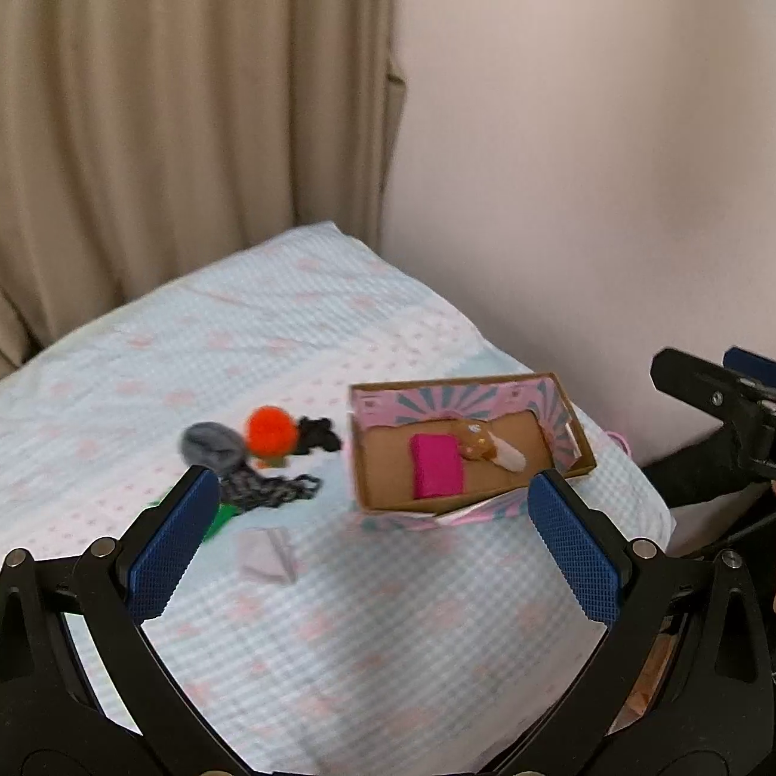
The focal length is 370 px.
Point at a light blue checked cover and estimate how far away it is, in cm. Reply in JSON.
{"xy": [375, 627], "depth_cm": 38.9}
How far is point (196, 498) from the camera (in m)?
0.094
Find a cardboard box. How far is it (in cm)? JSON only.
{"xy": [381, 472], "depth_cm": 53.1}
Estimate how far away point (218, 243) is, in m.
0.871
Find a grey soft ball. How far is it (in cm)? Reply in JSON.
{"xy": [211, 443], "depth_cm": 47.8}
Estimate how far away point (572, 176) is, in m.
0.540
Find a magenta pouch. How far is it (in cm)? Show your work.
Position in the image: (436, 466)
Edge pixels: (413, 467), (462, 463)
Span in pixels = √((462 − 413)² + (467 − 463)²) = 49 px
True span ≈ 7.1 cm
Depth = focal length × true span ÷ span in pixels = 370 × 7.1 ÷ 49 = 53.6 cm
